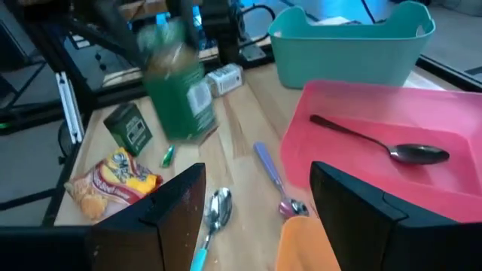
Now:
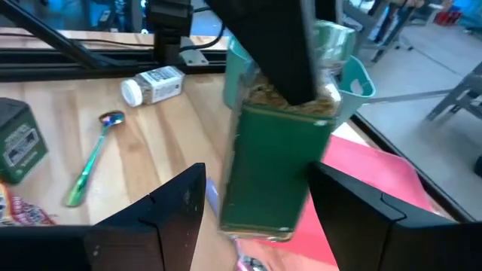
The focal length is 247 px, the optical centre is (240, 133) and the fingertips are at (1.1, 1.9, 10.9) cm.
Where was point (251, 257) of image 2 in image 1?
[294, 199]
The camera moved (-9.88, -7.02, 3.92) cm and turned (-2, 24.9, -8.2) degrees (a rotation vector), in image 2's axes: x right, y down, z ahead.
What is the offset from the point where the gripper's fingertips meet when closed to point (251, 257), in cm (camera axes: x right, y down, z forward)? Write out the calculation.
Match in image 1: (294, 199)
Lens distortion: small
With the camera's turn undone = (294, 199) rotated by (2, -24.9, 8.2) degrees = (176, 190)
Shift in x = 176 - 251 = -75 px
Pixels from centre = 176 - 240 = -64 px
Depth = (focal length * move right - pixels from centre * move ahead) / shift = (247 * (-9.88) - (-64) * 3.92) / (-75) = (-2440.36 - (-250.88)) / (-75) = -2189.48 / (-75) = 29.2 cm
Right of the camera = (x - centre x) * depth / focal length = (251 - 240) * 29.2 / 247 = 1.3 cm
Down from the camera = (y - centre y) * depth / focal length = (257 - 133) * 29.2 / 247 = 14.7 cm
From the fingertips = (right, down, depth) - fingertips = (1.3, 14.7, 29.2) - (1.1, 1.9, 10.9) = (0.2, 12.8, 18.3) cm
Would closing now pinch that exact spot? no
